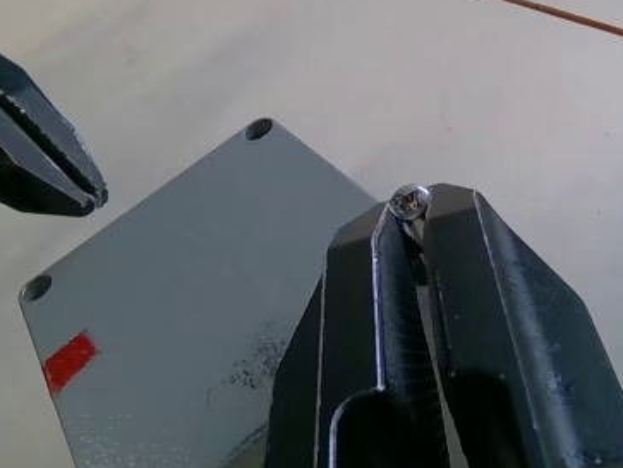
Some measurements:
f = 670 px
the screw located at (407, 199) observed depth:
10.4cm
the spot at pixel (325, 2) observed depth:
30.7cm
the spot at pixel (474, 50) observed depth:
24.3cm
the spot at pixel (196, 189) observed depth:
15.9cm
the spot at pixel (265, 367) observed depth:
12.2cm
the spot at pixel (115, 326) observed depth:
14.3cm
